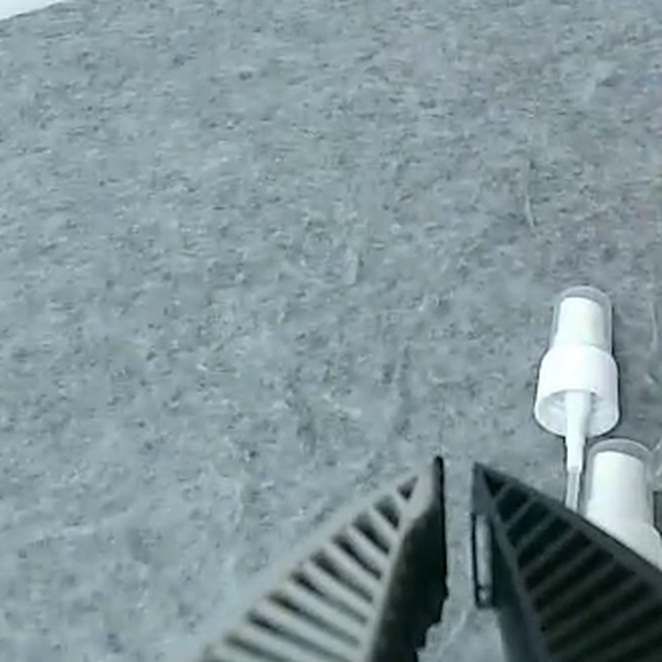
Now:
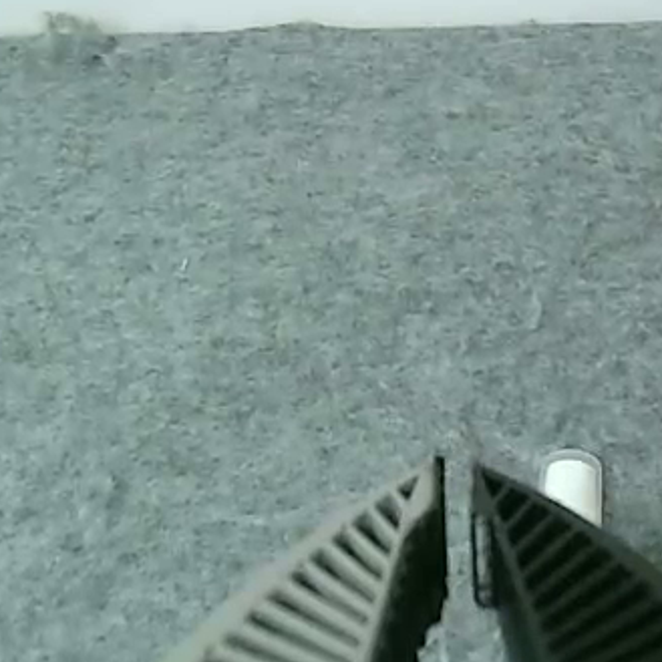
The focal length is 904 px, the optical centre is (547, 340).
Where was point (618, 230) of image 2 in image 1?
[429, 167]
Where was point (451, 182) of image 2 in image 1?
[252, 145]
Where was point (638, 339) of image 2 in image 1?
[460, 274]
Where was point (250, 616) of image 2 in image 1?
on the gripper
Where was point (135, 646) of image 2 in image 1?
out of view
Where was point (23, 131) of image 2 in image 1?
out of view
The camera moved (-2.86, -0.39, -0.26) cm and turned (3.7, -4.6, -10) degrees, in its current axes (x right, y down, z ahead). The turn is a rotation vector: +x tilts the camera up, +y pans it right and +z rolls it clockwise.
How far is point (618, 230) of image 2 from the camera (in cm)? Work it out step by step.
In image 1: (429, 167)
Lens distortion: small
With the camera's turn undone = (429, 167) rotated by (-3.7, 4.6, 10) degrees = (529, 216)
Disparity in x = 529 - 618 = -89 px
Pixels from centre = 529 - 547 = -18 px
Depth = (focal length × move right - pixels from centre × move ahead) / disparity = (904 × (-2.86) - (-18) × (-0.26)) / (-89) = (-2585.44 - 4.68) / (-89) = -2590.12 / (-89) = 29.1 cm
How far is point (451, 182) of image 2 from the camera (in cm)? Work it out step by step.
In image 1: (252, 145)
Lens distortion: small
With the camera's turn undone = (252, 145) rotated by (-3.7, 4.6, 10) degrees = (365, 168)
Disparity in x = 365 - 451 = -86 px
Pixels from centre = 365 - 547 = -182 px
Depth = (focal length × move right - pixels from centre × move ahead) / disparity = (904 × (-2.86) - (-182) × (-0.26)) / (-86) = (-2585.44 - 47.32) / (-86) = -2632.76 / (-86) = 30.6 cm
